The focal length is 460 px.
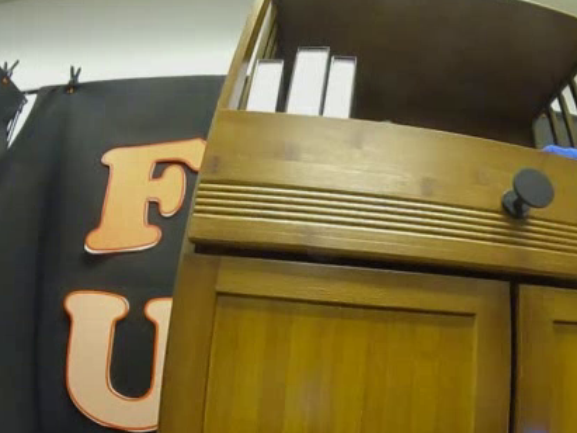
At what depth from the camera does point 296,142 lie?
40.7cm

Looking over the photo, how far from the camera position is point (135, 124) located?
1.077 meters

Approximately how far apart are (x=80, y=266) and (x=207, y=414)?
722 mm

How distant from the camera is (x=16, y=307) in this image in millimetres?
843

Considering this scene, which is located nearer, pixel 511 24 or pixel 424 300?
pixel 424 300

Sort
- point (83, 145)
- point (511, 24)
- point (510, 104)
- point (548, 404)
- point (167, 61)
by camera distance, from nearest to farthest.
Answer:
point (548, 404) < point (511, 24) < point (510, 104) < point (83, 145) < point (167, 61)

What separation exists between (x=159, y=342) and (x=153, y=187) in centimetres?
38.0

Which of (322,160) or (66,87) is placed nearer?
(322,160)

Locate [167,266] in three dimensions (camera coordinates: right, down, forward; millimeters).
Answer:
(-244, 108, 878)

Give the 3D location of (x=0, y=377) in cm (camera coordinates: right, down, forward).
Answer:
(-62.7, 35.0, 75.9)

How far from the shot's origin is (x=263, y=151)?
402mm

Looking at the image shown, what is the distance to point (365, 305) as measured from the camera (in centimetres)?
33.3

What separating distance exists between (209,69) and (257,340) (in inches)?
45.83

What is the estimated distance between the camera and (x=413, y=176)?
38.4 centimetres

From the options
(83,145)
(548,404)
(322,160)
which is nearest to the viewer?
(548,404)

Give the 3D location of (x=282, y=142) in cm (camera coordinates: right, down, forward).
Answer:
(-0.6, -7.7, 40.7)

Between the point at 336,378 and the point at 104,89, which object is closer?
the point at 336,378

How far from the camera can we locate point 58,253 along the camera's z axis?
0.916 m

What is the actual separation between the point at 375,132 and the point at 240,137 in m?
0.124

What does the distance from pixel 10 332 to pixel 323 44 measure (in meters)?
0.924

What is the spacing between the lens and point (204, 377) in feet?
1.001

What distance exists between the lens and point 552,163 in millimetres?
395

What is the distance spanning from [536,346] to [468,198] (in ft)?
0.509
